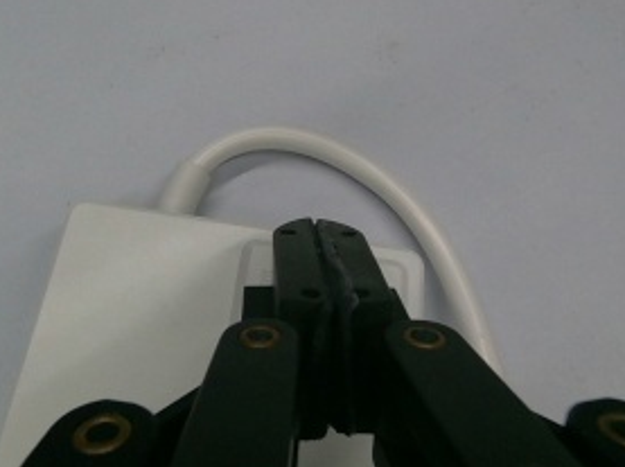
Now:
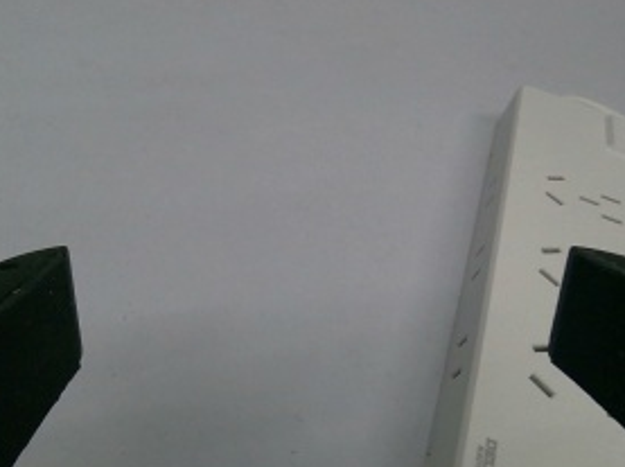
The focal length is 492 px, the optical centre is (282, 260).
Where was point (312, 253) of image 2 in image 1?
out of view
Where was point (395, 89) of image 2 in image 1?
out of view
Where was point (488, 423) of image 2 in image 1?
out of view
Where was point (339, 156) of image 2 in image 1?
out of view
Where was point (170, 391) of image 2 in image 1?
out of view
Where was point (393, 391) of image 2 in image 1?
out of view
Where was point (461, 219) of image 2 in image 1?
out of view
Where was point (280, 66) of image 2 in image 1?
out of view
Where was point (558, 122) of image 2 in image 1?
[125, 313]
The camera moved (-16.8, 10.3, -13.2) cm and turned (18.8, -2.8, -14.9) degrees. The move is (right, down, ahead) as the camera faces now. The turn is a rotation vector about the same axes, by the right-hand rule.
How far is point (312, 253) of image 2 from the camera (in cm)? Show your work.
Same point in image 1: out of view, so can't triangulate
Depth by eye ≈ 19.7 cm
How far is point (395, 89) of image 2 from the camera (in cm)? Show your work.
Same point in image 1: out of view, so can't triangulate
Depth by eye ≈ 27.6 cm
